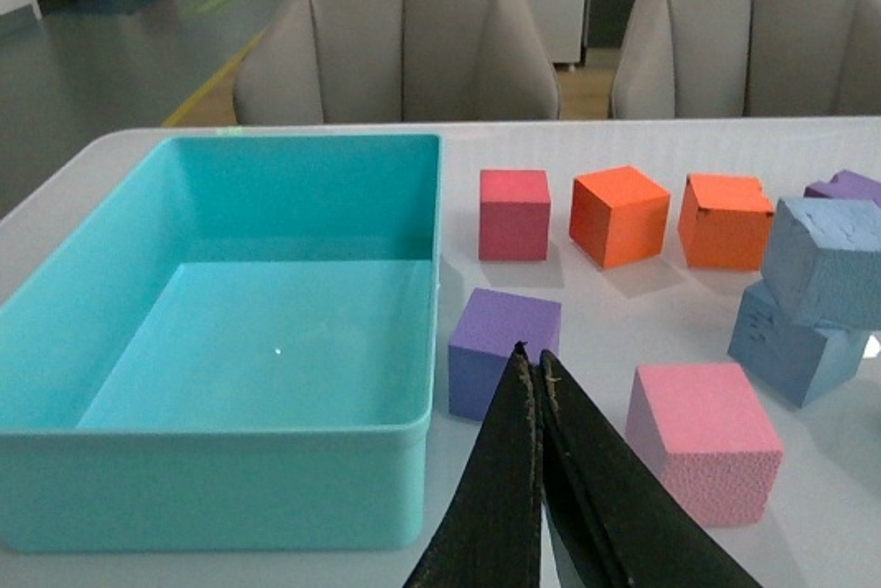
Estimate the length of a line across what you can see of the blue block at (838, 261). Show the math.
Physical span ≈ 7.8 cm
Edges: (834, 324), (842, 200)
Span in the image = √((842 - 834)² + (324 - 200)²) = 124 px
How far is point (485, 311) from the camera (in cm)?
41.5
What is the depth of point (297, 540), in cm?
33.5
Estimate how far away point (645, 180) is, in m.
0.567
